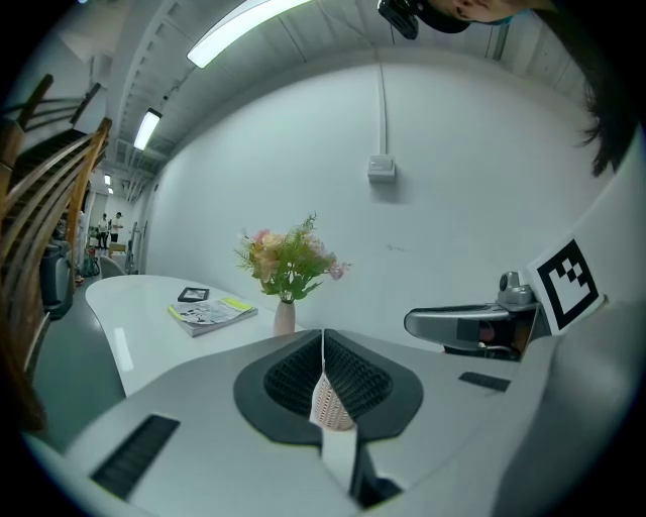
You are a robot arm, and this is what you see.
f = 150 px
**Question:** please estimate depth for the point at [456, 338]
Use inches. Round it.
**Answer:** Around 4 inches.

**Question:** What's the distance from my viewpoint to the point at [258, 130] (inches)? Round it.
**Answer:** I'd estimate 31 inches.

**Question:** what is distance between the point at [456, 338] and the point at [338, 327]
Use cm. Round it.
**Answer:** It's about 45 centimeters.

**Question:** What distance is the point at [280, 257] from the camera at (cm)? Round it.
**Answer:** 32 centimeters or so.

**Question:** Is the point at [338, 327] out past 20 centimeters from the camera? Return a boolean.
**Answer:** true

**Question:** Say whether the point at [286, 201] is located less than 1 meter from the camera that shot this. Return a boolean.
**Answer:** true

